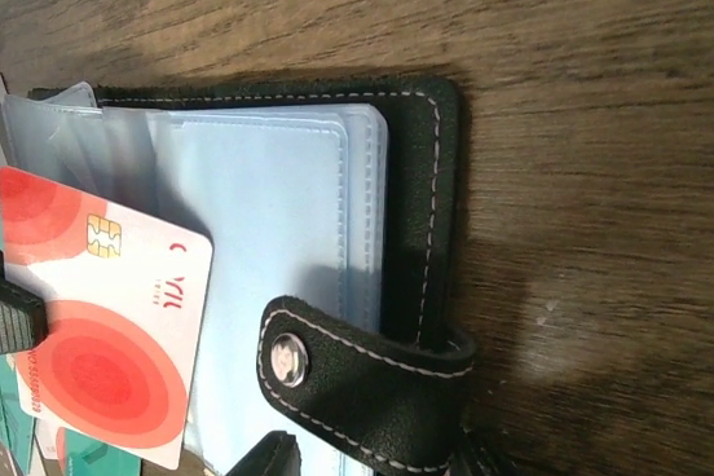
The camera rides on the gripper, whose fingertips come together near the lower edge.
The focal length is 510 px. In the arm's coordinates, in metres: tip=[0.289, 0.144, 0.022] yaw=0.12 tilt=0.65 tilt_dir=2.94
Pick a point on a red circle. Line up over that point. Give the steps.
Red circle: at (109, 382)
Spot straight below the gripper: (409, 434)
Offset right in the image ≈ -0.088 m
Offset up in the image ≈ -0.005 m (as if seen from straight overhead; perspective puts the point's pixel above the landing spot)
Image right, in the arm's axes = (cos(yaw), sin(yaw)) = (cos(0.12), sin(0.12)) = (0.993, 0.120)
Image up, in the arm's axes = (-sin(yaw), cos(yaw)) = (-0.120, 0.993)
Move = offset right × image right + offset up × image up = -0.088 × (0.993, 0.120) + (-0.005) × (-0.120, 0.993) = (-0.087, -0.016) m
Target = tip + move = (0.289, 0.144) + (-0.087, -0.016) = (0.202, 0.128) m
Length of the move = √((-0.087)² + (-0.016)²) = 0.088 m
Lined up to begin with (within 0.02 m)? 0.088 ≥ 0.02, so no
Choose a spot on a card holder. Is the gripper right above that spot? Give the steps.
Card holder: at (417, 105)
Spot straight below the gripper: (409, 434)
Offset right in the image ≈ 0.004 m
Offset up in the image ≈ 0.064 m
Image right, in the arm's axes = (cos(yaw), sin(yaw)) = (cos(0.12), sin(0.12)) = (0.993, 0.120)
Image up, in the arm's axes = (-sin(yaw), cos(yaw)) = (-0.120, 0.993)
Move = offset right × image right + offset up × image up = 0.004 × (0.993, 0.120) + 0.064 × (-0.120, 0.993) = (-0.004, 0.064) m
Target = tip + move = (0.289, 0.144) + (-0.004, 0.064) = (0.285, 0.208) m
Length of the move = √((-0.004)² + 0.064²) = 0.064 m
Lined up (within 0.02 m)? 0.064 ≥ 0.02, so no
